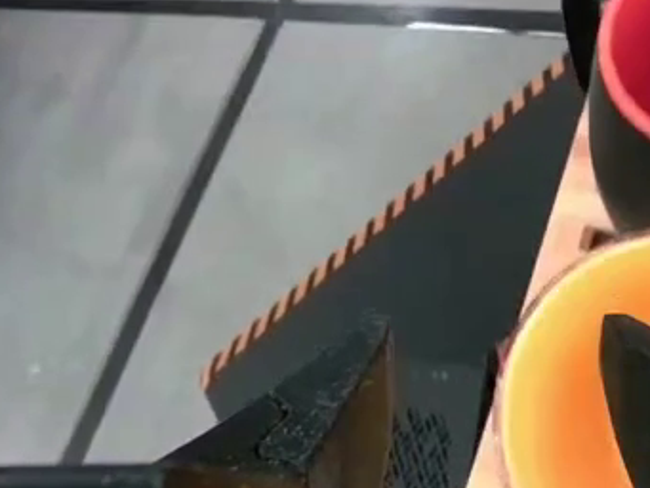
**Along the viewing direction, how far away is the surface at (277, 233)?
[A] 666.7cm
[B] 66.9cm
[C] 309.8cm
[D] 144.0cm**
[D] 144.0cm

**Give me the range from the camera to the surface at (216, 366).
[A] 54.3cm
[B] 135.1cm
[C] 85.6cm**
[B] 135.1cm

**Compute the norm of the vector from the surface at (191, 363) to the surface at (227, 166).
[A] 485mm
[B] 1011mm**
[A] 485mm

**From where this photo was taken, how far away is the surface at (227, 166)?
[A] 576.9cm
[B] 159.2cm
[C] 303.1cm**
[B] 159.2cm

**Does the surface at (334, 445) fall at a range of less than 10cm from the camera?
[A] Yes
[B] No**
[A] Yes

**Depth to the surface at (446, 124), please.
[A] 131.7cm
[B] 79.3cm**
[A] 131.7cm

